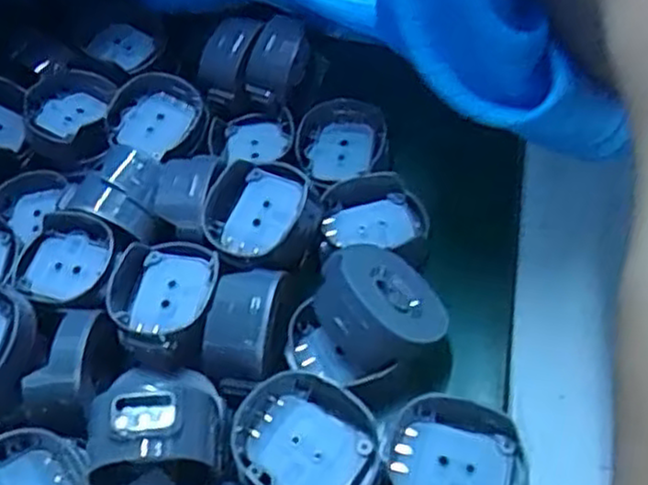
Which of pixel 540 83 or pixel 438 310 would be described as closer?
pixel 540 83

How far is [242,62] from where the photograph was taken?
217 millimetres

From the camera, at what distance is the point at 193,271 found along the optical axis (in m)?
0.17

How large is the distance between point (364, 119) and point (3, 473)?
0.429 feet

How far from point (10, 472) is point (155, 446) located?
0.108 ft

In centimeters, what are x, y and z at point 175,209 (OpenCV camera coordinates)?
(-3.7, -0.8, 18.1)

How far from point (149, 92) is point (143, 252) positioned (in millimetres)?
60

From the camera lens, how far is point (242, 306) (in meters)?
0.16

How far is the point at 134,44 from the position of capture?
0.22 metres

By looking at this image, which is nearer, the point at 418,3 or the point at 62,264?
the point at 418,3

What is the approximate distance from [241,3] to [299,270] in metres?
0.09

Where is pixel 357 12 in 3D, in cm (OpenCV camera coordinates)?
(0.8, -5.7, 17.8)

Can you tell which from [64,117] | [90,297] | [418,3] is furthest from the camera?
[64,117]

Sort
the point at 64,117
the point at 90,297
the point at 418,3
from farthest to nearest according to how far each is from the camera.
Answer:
the point at 64,117 → the point at 90,297 → the point at 418,3

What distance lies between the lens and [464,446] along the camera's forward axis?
0.510 feet

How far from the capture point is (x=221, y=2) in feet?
0.72

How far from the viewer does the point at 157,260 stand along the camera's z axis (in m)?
0.17

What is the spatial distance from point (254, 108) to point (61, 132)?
0.187 ft

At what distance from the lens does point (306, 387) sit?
0.490 ft

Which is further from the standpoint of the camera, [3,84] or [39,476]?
[3,84]

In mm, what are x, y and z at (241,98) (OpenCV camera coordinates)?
(-25, -43, 215)

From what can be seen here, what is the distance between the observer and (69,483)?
140 millimetres
